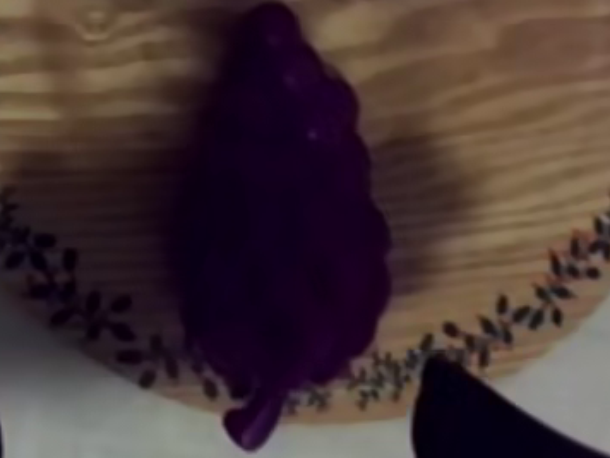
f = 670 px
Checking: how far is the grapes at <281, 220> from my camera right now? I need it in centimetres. 18.0
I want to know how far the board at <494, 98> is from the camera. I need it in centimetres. 22.4
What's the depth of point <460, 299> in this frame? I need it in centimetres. 23.4
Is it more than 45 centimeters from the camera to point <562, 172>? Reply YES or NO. NO.
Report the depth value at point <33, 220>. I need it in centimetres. 19.7
